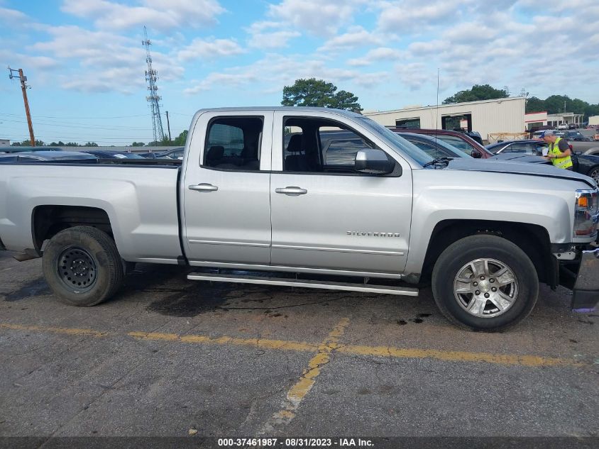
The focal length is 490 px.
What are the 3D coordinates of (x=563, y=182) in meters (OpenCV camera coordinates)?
(2.16, -0.34, 4.03)

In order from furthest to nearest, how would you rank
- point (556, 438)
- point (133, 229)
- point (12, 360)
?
point (133, 229) > point (12, 360) > point (556, 438)

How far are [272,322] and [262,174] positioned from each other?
4.57 ft

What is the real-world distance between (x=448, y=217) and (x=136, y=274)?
419 centimetres

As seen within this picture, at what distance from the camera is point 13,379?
12.1 ft

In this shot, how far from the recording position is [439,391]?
10.9 feet

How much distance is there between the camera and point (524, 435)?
2.80m

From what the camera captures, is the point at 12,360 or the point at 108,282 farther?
the point at 108,282

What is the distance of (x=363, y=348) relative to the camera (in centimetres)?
402

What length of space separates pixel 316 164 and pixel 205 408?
2.73 metres

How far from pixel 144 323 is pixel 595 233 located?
13.5 ft

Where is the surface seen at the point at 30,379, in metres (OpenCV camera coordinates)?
(-2.00, 1.15, 3.65)

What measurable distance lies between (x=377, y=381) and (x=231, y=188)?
7.15 feet

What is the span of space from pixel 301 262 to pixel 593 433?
258 cm

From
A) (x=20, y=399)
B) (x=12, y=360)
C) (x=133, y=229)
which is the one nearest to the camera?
(x=20, y=399)

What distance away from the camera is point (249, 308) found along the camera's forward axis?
5.03 m

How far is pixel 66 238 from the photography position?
5080mm

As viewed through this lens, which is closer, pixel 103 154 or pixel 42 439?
pixel 42 439

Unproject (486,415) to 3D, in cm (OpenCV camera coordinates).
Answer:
(114, 117, 301)

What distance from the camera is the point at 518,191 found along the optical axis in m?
4.01

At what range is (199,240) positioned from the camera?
474cm

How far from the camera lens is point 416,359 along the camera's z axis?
381 centimetres

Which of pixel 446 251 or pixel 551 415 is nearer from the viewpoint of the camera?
pixel 551 415
